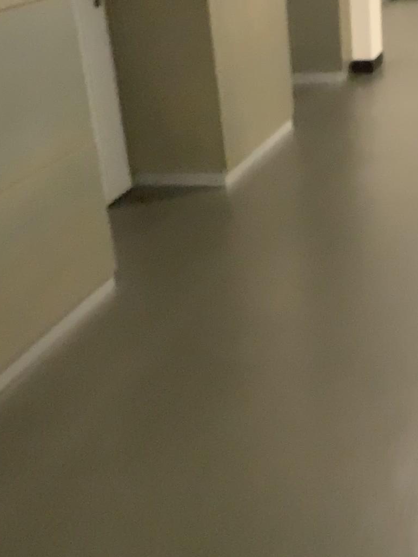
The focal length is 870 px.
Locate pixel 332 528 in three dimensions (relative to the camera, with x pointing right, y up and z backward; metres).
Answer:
(0.28, -0.56, -2.01)

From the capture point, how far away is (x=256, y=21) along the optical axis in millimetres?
4364

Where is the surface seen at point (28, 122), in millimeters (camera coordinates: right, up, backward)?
(-564, 486, -2712)

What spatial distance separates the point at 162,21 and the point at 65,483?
234cm

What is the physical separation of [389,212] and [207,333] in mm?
1157

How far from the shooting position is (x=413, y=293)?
2974mm

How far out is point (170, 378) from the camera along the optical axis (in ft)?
8.78

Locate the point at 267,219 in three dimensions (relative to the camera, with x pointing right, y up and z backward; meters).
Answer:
(0.25, 0.25, -3.73)

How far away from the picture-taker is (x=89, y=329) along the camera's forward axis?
3009mm

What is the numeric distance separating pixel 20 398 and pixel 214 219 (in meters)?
1.43

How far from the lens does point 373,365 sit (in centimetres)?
260

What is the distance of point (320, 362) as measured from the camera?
2.66 meters

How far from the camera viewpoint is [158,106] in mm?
4083

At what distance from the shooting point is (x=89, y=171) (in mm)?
3018

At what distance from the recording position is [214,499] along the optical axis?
2147 mm
